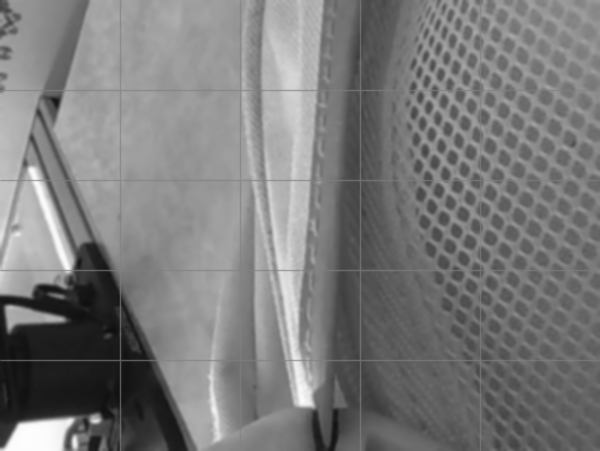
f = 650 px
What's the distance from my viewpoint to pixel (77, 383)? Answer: approx. 41.2cm
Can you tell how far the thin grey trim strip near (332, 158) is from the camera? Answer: approx. 9.5cm
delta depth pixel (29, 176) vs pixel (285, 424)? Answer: approx. 56.7cm
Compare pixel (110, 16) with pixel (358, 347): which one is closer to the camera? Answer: pixel (358, 347)
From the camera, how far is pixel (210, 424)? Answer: approx. 35.5cm
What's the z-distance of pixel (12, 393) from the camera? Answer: approx. 38.7cm
